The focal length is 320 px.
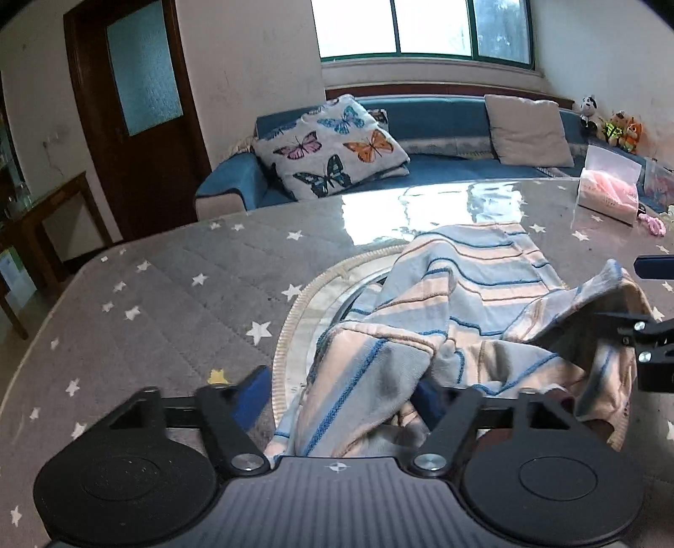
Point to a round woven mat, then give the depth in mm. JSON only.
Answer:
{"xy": [303, 295], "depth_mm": 309}

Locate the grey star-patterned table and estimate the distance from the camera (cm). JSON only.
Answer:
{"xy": [168, 286], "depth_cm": 35.7}

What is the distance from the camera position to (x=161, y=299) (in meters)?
0.337

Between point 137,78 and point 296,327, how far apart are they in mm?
2496

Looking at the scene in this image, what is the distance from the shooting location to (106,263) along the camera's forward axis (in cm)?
45.0

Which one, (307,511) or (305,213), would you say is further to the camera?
(305,213)

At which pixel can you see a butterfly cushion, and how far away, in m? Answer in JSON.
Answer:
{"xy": [333, 147], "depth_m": 1.314}

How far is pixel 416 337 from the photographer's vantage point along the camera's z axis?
0.463 feet

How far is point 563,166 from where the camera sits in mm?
1496

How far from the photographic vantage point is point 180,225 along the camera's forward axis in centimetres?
204.4

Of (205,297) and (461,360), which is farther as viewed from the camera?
(205,297)

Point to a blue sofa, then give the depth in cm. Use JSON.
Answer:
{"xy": [442, 126], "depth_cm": 157.2}

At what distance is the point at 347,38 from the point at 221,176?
5.644 feet

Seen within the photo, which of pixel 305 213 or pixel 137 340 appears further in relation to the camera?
pixel 305 213

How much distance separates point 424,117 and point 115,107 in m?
2.118

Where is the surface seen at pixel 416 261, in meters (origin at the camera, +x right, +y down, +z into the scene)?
(0.070, -0.031, 0.277)

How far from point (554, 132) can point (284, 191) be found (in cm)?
170.5

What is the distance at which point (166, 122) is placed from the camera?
5.296ft

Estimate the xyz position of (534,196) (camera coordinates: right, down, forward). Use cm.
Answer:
(33.4, -17.1, 44.0)

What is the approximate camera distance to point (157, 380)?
0.242 meters

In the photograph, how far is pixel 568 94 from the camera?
164.9 cm
